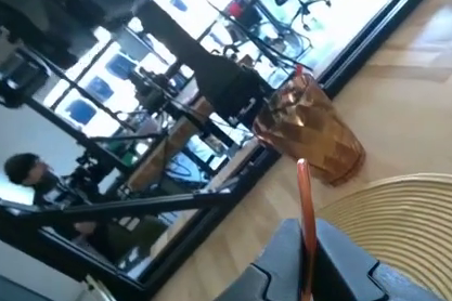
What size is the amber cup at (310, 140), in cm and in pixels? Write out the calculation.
True span ≈ 13.1 cm
Endpoints: (275, 93), (342, 182)
Span in the image = sqrt((342 - 275)^2 + (182 - 93)^2) = 111 px
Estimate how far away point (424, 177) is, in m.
0.317
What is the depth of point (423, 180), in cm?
31.5
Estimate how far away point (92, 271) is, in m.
0.540
